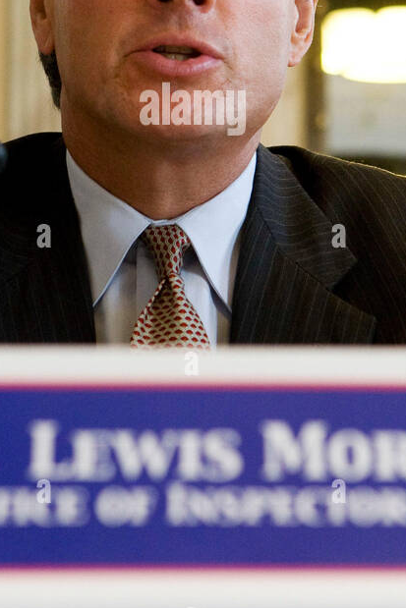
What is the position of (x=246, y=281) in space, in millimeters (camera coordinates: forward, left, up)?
(1563, -47, 25)

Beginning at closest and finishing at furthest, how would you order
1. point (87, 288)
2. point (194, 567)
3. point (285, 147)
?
point (194, 567), point (87, 288), point (285, 147)

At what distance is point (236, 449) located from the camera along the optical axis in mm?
791

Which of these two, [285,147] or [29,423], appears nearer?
[29,423]

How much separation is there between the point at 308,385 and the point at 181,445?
0.26 ft

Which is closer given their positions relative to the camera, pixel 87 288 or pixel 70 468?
pixel 70 468

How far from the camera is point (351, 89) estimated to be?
5379mm

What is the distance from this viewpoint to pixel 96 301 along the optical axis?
1.57 meters

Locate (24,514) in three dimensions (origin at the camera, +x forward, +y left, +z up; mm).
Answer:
(771, 94, -110)

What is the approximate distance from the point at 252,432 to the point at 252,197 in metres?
0.93

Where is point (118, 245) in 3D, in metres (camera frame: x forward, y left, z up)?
(1.60, 0.09, 0.07)

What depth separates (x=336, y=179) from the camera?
1798 millimetres

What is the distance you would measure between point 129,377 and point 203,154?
2.75ft

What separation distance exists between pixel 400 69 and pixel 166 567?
4.78m

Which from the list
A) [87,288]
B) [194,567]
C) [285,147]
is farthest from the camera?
[285,147]

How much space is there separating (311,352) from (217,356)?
52 mm

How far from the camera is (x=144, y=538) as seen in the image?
76cm

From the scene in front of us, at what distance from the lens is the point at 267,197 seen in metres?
1.71

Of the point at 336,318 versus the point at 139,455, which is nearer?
the point at 139,455

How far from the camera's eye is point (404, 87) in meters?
5.36

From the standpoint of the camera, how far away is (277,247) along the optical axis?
1.62 m

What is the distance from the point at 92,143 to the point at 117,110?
0.11 m

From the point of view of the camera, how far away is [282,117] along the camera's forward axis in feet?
17.7
